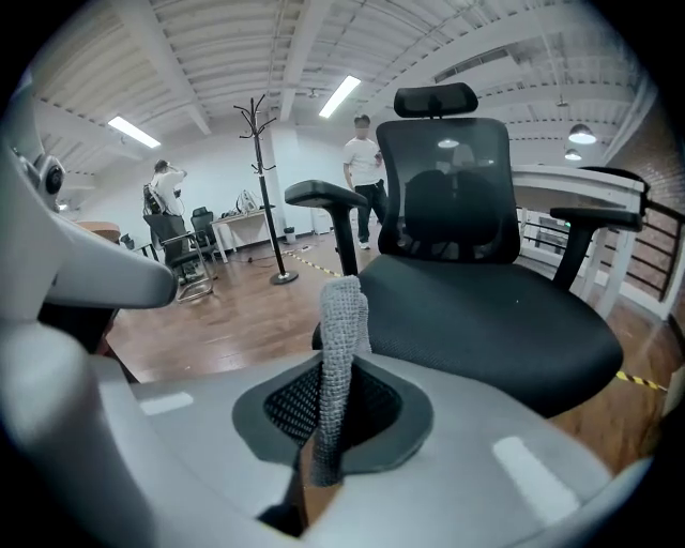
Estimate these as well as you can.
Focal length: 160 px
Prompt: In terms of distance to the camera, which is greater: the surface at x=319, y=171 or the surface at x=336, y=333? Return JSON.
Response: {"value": "surface at x=319, y=171"}

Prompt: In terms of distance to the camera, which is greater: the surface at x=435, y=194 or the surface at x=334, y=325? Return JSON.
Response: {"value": "surface at x=435, y=194"}

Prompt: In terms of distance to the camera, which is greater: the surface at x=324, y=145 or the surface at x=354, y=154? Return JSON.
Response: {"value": "surface at x=324, y=145"}

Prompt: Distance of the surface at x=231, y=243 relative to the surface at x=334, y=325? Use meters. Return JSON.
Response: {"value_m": 3.85}

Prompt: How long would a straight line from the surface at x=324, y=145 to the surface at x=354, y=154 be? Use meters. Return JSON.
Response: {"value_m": 2.18}

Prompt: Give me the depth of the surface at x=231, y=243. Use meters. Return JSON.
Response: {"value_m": 3.10}

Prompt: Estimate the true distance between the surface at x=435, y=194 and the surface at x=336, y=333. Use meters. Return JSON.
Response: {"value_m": 0.56}

